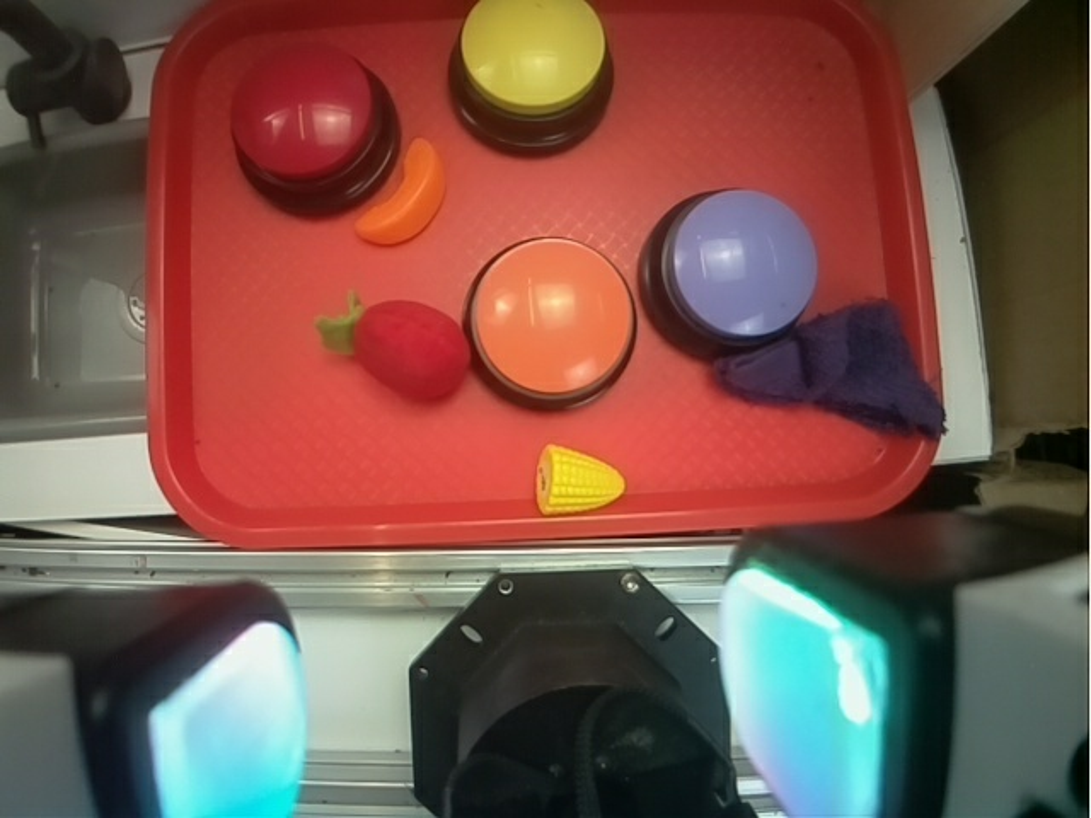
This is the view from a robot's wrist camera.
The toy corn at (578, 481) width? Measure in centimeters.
2.9 centimeters
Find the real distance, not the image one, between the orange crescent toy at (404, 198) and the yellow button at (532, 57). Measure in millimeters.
91 millimeters
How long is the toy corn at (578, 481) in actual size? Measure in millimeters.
43 millimeters
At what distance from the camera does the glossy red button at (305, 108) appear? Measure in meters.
0.256 meters
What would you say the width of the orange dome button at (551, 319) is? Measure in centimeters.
7.7 centimeters
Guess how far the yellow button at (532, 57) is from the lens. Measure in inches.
10.3 inches
